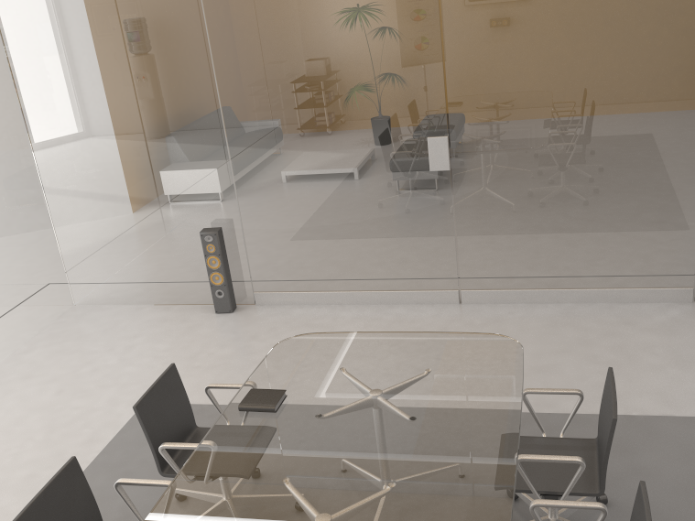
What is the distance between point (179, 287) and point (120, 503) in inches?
108

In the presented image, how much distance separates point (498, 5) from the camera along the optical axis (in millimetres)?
5450

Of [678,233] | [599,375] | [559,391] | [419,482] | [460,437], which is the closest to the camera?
[419,482]

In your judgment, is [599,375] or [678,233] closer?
[599,375]

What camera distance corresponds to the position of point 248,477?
3.24m

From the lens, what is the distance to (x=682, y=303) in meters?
5.85

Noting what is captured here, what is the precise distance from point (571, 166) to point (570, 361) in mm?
1408

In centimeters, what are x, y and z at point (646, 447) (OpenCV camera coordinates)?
(161, 100, 428)

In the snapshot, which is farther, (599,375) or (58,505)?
(599,375)

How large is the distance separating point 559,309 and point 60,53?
4.27 metres

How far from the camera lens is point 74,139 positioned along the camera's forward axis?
6.63 metres

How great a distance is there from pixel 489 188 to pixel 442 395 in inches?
103

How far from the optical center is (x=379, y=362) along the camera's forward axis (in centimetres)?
403

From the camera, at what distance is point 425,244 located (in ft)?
20.4

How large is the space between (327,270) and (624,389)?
2.56 m

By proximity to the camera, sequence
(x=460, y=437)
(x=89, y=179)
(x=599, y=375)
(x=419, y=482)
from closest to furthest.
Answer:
(x=419, y=482) < (x=460, y=437) < (x=599, y=375) < (x=89, y=179)

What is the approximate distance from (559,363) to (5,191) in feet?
14.4

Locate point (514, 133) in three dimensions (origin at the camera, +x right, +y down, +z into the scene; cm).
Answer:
(118, -90, 573)

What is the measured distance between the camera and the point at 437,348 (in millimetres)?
4092

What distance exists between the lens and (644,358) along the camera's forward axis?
17.0 feet

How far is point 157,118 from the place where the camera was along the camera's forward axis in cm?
639

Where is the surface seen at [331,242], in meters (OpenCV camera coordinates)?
(-0.12, -0.14, 6.39)

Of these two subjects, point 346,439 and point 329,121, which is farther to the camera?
point 329,121
